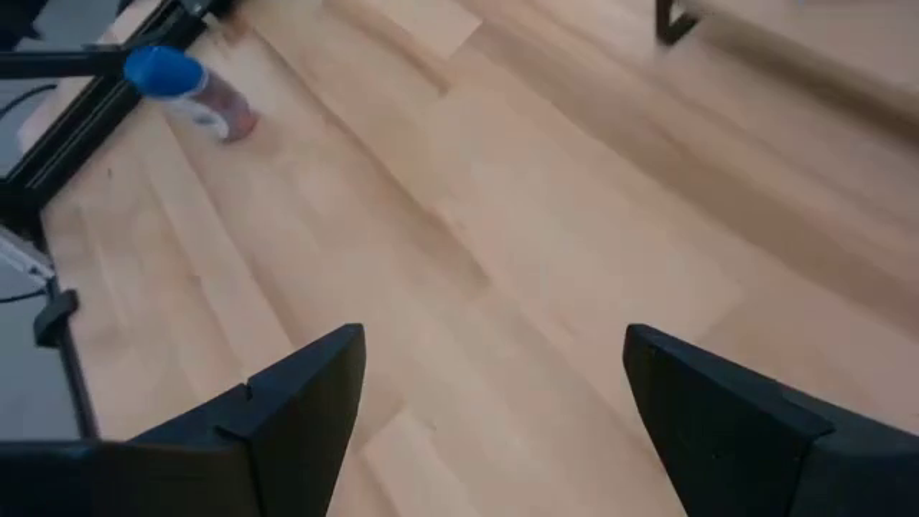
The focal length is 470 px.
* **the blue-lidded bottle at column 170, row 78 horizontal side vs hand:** left
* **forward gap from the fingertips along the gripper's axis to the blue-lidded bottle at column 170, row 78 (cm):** 29.9
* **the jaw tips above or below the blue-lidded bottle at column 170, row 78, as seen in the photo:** below
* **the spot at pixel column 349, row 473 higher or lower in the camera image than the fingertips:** lower
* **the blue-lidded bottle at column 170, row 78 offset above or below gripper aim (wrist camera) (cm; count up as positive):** 6.3
